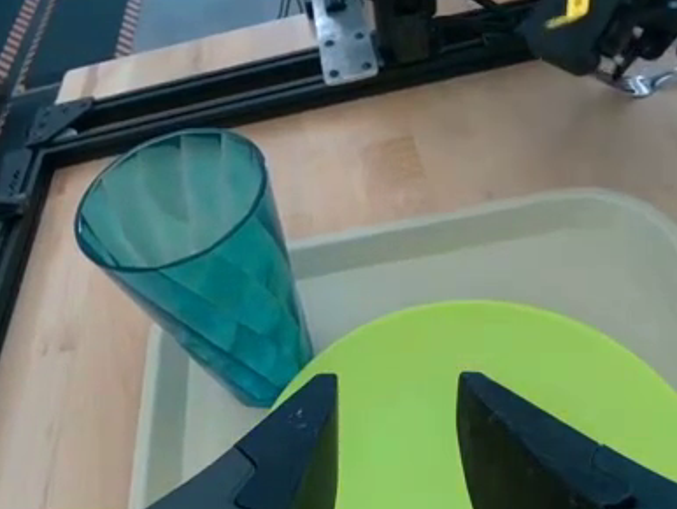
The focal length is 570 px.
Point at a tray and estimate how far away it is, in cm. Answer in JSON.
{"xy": [576, 251], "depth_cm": 38.1}
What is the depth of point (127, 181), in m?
0.28
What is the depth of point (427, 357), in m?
0.35
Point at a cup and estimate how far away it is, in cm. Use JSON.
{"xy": [178, 227], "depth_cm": 29.9}
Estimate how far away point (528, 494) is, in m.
0.07
